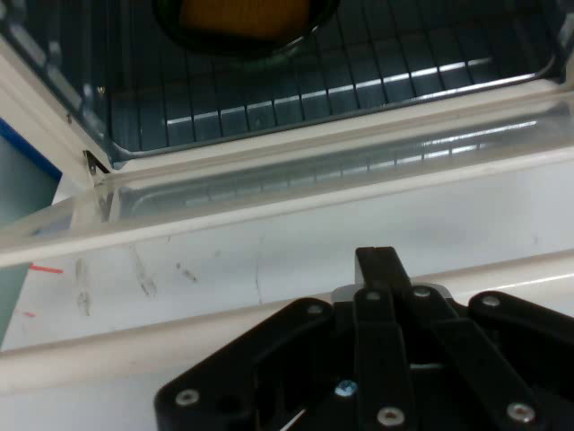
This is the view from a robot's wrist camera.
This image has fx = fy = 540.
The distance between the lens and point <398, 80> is 480 mm.
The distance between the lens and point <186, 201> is 474 mm.
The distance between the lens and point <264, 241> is 485 mm.
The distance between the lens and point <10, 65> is 338 mm.
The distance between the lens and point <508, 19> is 478 mm.
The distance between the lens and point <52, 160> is 426 mm.
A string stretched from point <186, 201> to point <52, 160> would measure 110 mm.
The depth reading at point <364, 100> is 481 mm.
